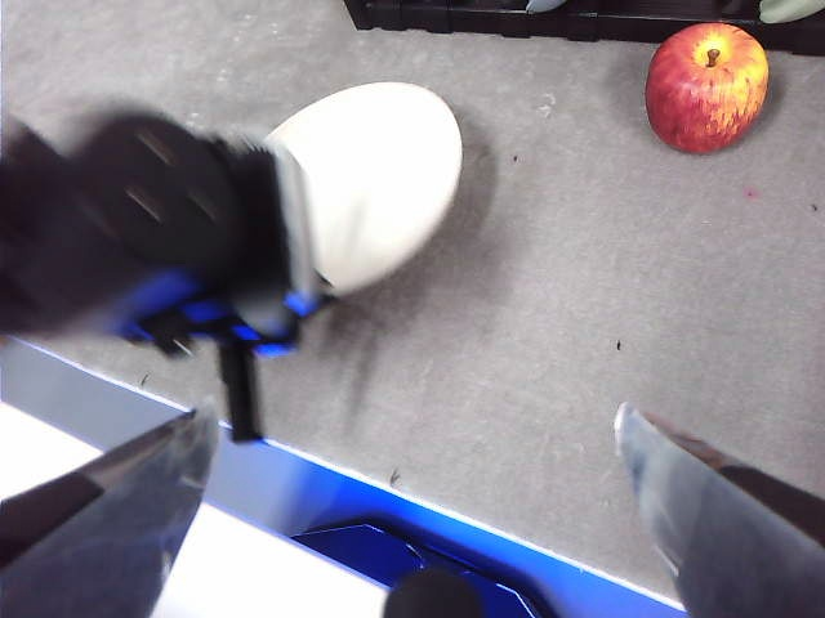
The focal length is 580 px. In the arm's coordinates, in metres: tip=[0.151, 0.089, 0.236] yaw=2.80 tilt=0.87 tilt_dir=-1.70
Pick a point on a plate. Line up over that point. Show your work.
Plate: pixel (380, 174)
Where the gripper would land: (516, 532)
Gap right in the picture ≈ -0.088 m
Gap up in the picture ≈ 0.268 m
Picture right, in the arm's axes = (cos(yaw), sin(yaw)) = (cos(2.80), sin(2.80)) = (-0.942, 0.335)
Picture up, in the arm's axes = (-sin(yaw), cos(yaw)) = (-0.335, -0.942)
Move = gap right × picture right + gap up × picture up = -0.088 × (-0.942, 0.335) + 0.268 × (-0.335, -0.942) = (-0.007, -0.282) m
Target = tip + move = (0.151, 0.089) + (-0.007, -0.282) = (0.144, -0.193) m
Length of the move = √((-0.007)² + (-0.282)²) = 0.282 m
Lined up already (within 0.02 m)? 0.282 ≥ 0.02, so no
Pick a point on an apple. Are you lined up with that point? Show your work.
Apple: pixel (708, 88)
Where the gripper would land: (516, 532)
Gap right in the picture ≈ 0.135 m
Gap up in the picture ≈ 0.234 m
Picture right, in the arm's axes = (cos(yaw), sin(yaw)) = (cos(2.80), sin(2.80)) = (-0.942, 0.335)
Picture up, in the arm's axes = (-sin(yaw), cos(yaw)) = (-0.335, -0.942)
Move = gap right × picture right + gap up × picture up = 0.135 × (-0.942, 0.335) + 0.234 × (-0.335, -0.942) = (-0.206, -0.175) m
Target = tip + move = (0.151, 0.089) + (-0.206, -0.175) = (-0.055, -0.086) m
Length of the move = √((-0.206)² + (-0.175)²) = 0.270 m
Lined up (within 0.02 m)? 0.270 ≥ 0.02, so no
